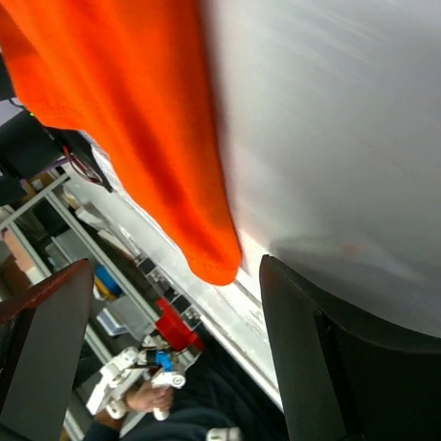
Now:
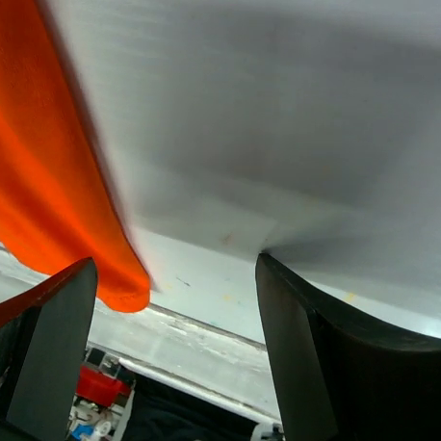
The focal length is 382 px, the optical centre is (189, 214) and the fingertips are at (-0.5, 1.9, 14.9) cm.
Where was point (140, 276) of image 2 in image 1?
[232, 250]
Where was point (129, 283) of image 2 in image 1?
[218, 252]
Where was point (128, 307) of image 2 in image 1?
[210, 277]
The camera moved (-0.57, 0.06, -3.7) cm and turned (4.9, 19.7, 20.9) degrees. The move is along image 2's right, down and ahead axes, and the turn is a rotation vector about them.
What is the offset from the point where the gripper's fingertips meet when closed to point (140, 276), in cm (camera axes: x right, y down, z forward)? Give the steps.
In image 1: (232, 250)
Lens distortion: small
Corrected for the turn = (232, 250) rotated by (-4.9, -19.7, -20.9) degrees = (118, 290)
Shift in x = 118 − 140 = -22 px
Pixels from centre = 118 − 189 = -71 px
Depth = (focal length × move right − pixels from centre × move ahead) / shift = (382 × (-0.57) − (-71) × (-3.7)) / (-22) = (-217.74 − 262.7) / (-22) = -480.44 / (-22) = 21.8 cm
Right of the camera = (x − centre x) × depth / focal length = (140 − 189) × 21.8 / 382 = -2.8 cm
Down from the camera = (y − centre y) × depth / focal length = (276 − 214) × 21.8 / 382 = 3.5 cm
Offset = (right, down, depth) − fingertips = (-2.8, 3.5, 21.8) − (-0.5, 1.9, 14.9) = (-2.3, 1.6, 6.9) cm
Between the fingers? no
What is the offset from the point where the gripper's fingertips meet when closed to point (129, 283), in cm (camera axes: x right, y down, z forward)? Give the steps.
In image 1: (218, 252)
Lens distortion: small
Corrected for the turn = (218, 252) rotated by (-4.9, -19.7, -20.9) degrees = (105, 298)
Shift in x = 105 − 129 = -24 px
Pixels from centre = 105 − 189 = -84 px
Depth = (focal length × move right − pixels from centre × move ahead) / shift = (382 × (-0.57) − (-84) × (-3.7)) / (-24) = (-217.74 − 310.8) / (-24) = -528.54 / (-24) = 22.0 cm
Right of the camera = (x − centre x) × depth / focal length = (129 − 189) × 22.0 / 382 = -3.5 cm
Down from the camera = (y − centre y) × depth / focal length = (283 − 214) × 22.0 / 382 = 4.0 cm
Offset = (right, down, depth) − fingertips = (-3.5, 4.0, 22.0) − (-0.5, 1.9, 14.9) = (-3.0, 2.1, 7.1) cm
Between the fingers? no
